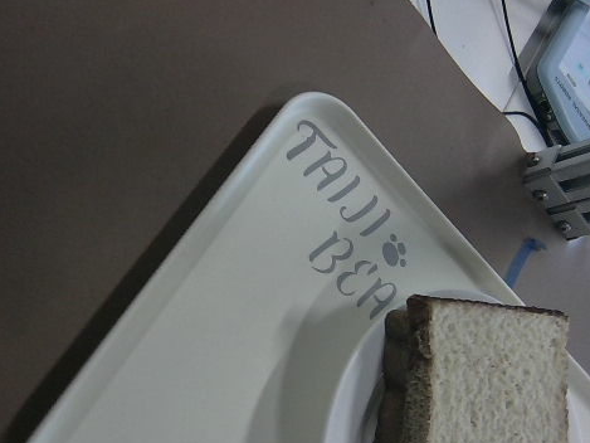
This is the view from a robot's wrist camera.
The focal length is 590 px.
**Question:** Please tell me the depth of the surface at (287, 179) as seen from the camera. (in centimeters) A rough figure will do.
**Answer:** I'd estimate 32 cm.

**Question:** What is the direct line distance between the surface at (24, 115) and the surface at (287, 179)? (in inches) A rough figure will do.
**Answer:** Estimated: 5 in.

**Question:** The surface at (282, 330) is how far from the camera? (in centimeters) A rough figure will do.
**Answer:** Approximately 29 cm.

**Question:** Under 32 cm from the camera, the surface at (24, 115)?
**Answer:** yes

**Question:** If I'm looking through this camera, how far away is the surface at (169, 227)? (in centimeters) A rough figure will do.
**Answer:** 27 cm or so.

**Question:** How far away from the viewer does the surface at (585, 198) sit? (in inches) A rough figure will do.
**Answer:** About 17 in.

